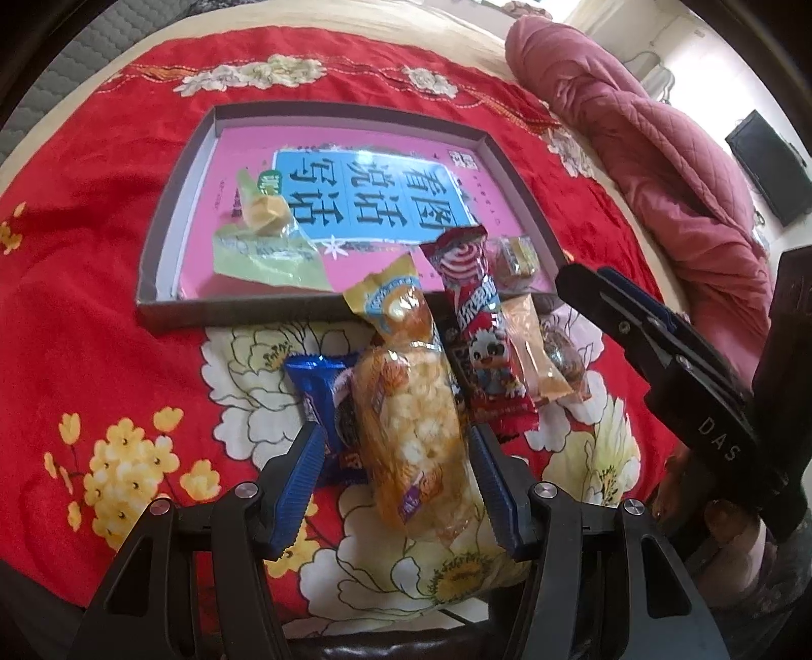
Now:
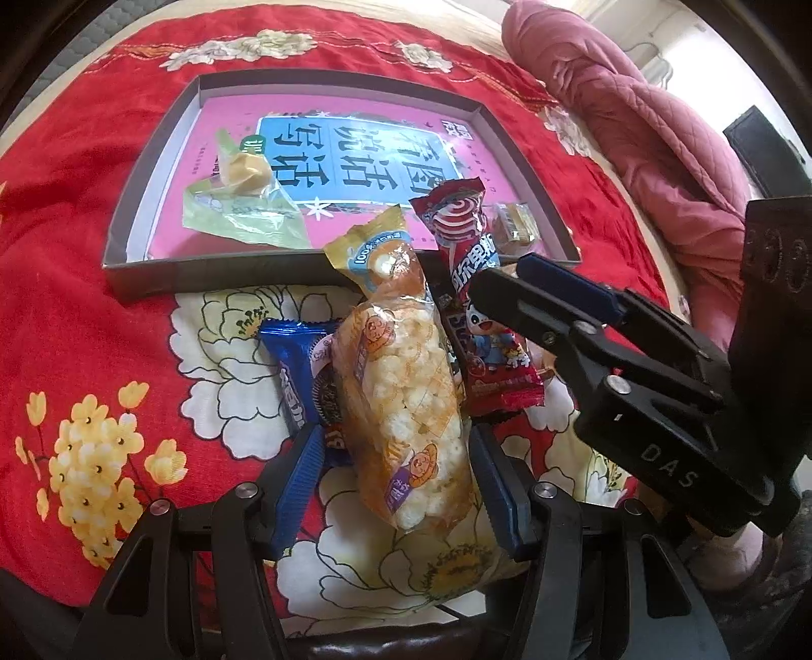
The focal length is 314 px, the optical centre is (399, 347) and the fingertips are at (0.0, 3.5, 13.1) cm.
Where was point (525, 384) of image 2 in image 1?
[521, 411]
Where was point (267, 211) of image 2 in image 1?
[288, 251]
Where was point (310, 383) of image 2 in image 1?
[332, 411]
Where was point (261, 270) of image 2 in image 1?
[284, 308]
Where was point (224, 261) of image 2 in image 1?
[251, 301]
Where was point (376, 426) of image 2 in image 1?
[392, 451]
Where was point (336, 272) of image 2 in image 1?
[354, 315]
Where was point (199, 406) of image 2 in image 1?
[230, 430]
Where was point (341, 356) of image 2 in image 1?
[360, 390]
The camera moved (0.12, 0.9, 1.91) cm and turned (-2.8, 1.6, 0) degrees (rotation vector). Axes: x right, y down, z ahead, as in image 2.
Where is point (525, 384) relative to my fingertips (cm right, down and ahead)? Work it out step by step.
In image 1: (521, 411)
Lens distortion: too large to triangulate
Depth by eye ≈ 13.8 cm
Right of the camera ≈ 5.9 cm
Down from the camera ≈ 1.7 cm
Offset = (right, down, depth) − fingertips = (5.9, 1.7, 13.8) − (0.0, 3.5, 13.1) = (5.9, -1.8, 0.7) cm
Would the fingertips close on that exact spot? no
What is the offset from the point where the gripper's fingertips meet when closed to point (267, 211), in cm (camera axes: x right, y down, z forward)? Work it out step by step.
In image 1: (288, 251)
Lens distortion: too large to triangulate
Depth by eye ≈ 14.8 cm
Right of the camera ≈ -7.2 cm
Down from the camera ≈ -7.4 cm
Offset = (right, down, depth) − fingertips = (-7.2, -7.4, 14.8) − (0.0, 3.5, 13.1) = (-7.2, -10.9, 1.7) cm
Would the fingertips close on that exact spot? no
